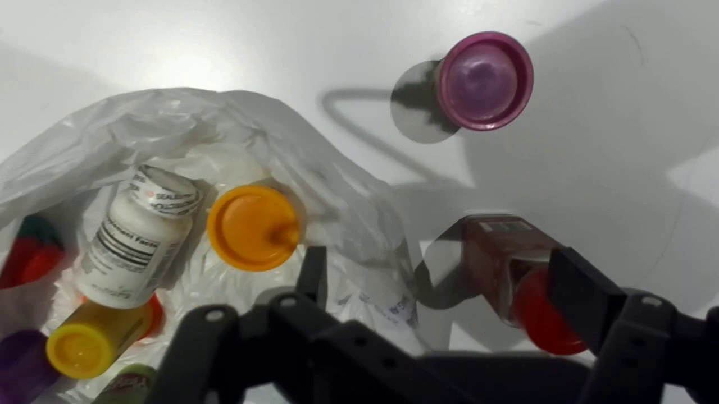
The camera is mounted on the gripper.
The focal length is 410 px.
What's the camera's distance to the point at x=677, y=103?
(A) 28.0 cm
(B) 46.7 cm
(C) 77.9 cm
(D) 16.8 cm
(A) 28.0 cm
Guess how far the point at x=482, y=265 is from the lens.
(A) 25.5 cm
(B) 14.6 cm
(A) 25.5 cm
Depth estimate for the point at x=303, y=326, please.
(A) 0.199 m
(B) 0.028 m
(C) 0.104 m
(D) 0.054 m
(C) 0.104 m
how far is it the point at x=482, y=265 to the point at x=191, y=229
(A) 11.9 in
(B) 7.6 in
(B) 7.6 in
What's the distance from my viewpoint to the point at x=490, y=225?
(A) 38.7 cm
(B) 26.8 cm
(B) 26.8 cm
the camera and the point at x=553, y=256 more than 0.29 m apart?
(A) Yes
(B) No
(B) No
